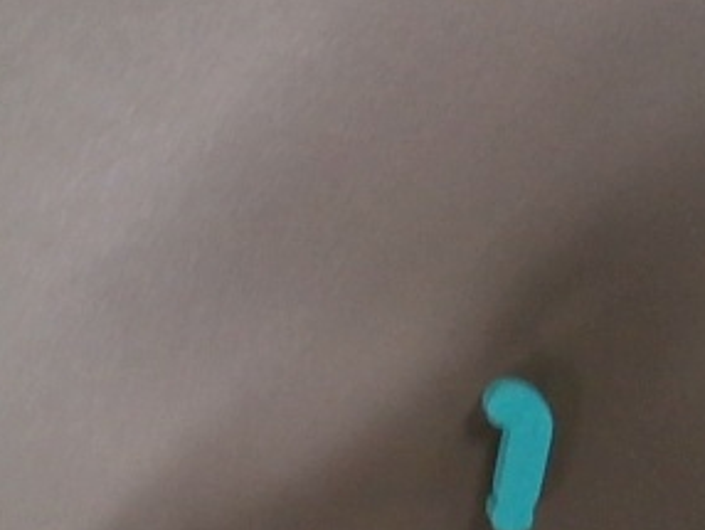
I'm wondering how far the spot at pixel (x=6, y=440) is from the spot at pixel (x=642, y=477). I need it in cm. 14 centimeters
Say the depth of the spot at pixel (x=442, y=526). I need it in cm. 21 centimeters
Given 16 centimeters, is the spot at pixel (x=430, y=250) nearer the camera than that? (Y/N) N
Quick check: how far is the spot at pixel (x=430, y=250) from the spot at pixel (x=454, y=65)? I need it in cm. 4 centimeters
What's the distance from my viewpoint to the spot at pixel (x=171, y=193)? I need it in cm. 20 centimeters
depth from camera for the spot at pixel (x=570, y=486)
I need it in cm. 21 centimeters
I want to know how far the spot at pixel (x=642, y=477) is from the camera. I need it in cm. 21 centimeters
